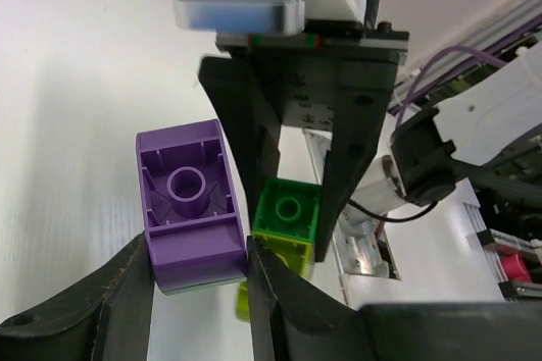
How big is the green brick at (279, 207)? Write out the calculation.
Physical size ~ 3.3 cm
Edges: (259, 203), (318, 215)
Apparent size = sqrt((318 - 259)**2 + (215 - 203)**2) = 60 px
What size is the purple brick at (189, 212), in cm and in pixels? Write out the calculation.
Physical size ~ 5.9 cm
Edges: (174, 126), (203, 283)
Apparent size = sqrt((203 - 174)**2 + (283 - 126)**2) = 160 px
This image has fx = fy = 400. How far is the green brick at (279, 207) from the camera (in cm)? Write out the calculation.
Depth = focal length * physical size / apparent size = 400 * 3.3 / 60 = 22.0 cm
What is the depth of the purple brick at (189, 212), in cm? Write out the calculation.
Depth = focal length * physical size / apparent size = 400 * 5.9 / 160 = 14.8 cm
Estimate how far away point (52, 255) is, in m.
0.273
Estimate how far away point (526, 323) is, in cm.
3.3
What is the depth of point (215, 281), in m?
0.143
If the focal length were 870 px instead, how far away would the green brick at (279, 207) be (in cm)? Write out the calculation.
Depth = focal length * physical size / apparent size = 870 * 3.3 / 60 = 47.9 cm
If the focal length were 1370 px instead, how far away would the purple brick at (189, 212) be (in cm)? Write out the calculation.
Depth = focal length * physical size / apparent size = 1370 * 5.9 / 160 = 50.5 cm
